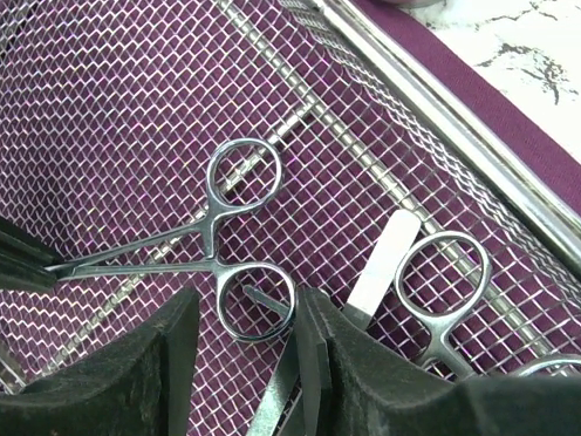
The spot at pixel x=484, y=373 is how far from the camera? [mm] It's roughly 134 millimetres from the lens.
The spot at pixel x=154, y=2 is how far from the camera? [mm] It's roughly 196 millimetres from the lens.
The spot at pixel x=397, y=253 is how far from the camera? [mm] It's roughly 145 millimetres from the lens.
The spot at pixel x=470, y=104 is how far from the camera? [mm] It's roughly 146 millimetres from the lens.
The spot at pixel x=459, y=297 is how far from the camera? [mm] It's roughly 139 millimetres from the lens.
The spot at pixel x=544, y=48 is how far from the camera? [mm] It's roughly 143 millimetres from the lens.
